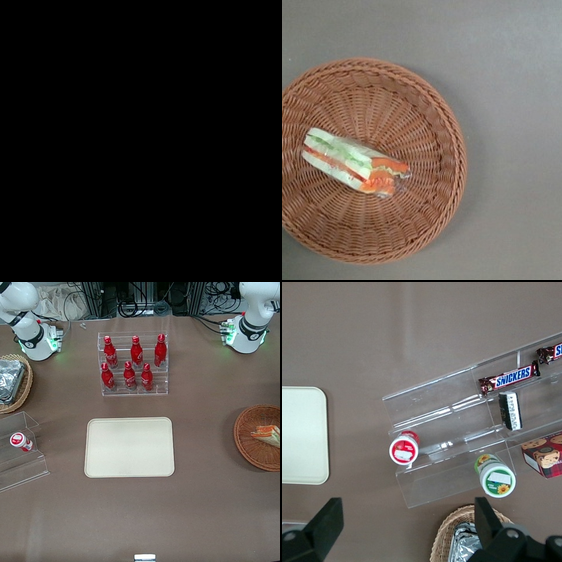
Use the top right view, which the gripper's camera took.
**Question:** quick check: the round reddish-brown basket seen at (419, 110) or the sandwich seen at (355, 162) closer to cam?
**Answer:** sandwich

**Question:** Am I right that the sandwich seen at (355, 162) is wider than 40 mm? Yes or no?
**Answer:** Yes.

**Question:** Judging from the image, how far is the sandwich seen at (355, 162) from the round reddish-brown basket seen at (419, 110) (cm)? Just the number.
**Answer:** 13.7

